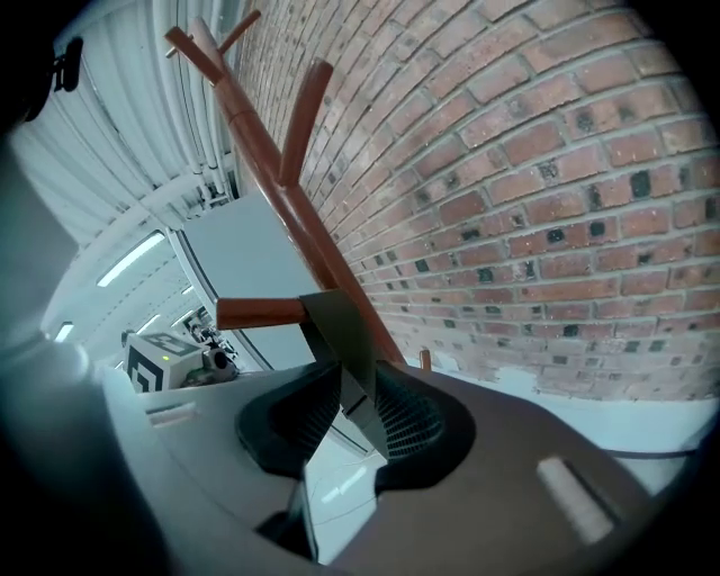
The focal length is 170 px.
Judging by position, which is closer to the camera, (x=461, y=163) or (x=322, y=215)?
(x=461, y=163)

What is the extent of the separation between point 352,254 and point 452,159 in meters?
0.54

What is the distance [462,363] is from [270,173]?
814 millimetres

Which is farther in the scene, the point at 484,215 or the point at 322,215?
the point at 322,215

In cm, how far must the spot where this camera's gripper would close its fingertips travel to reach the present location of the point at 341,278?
6.5

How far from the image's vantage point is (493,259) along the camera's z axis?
32.2cm

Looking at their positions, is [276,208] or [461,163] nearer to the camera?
[276,208]

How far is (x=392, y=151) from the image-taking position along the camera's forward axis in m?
0.34

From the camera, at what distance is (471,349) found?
52.1cm

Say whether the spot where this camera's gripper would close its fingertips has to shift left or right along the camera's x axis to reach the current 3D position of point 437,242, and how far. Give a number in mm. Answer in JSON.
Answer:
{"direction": "right", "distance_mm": 207}

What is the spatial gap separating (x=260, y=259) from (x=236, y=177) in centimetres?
204.5

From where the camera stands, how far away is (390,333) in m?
0.93

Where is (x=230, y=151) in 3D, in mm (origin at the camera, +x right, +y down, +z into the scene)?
(-1514, -1529, 1371)

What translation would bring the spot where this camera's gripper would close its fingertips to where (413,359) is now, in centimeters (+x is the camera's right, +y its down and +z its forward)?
(31.3, 39.1, 79.9)

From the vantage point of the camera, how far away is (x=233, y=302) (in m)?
0.08

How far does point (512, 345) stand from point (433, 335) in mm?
304

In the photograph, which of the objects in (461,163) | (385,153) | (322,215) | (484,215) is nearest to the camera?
(461,163)

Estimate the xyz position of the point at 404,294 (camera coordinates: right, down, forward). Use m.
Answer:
(0.170, 0.044, 0.639)

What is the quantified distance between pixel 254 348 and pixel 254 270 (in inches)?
11.59

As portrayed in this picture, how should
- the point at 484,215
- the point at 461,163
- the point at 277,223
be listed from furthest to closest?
the point at 277,223 → the point at 484,215 → the point at 461,163

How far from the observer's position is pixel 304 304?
0.11 m

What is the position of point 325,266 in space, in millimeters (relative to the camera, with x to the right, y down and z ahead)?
(-28, -13, 133)

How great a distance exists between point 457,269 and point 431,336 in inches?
14.43

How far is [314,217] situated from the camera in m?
0.13

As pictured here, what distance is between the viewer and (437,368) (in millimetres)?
771

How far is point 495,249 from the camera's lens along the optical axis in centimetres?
30.8

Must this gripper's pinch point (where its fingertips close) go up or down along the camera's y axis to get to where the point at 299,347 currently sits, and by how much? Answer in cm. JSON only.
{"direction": "down", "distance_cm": 20.2}
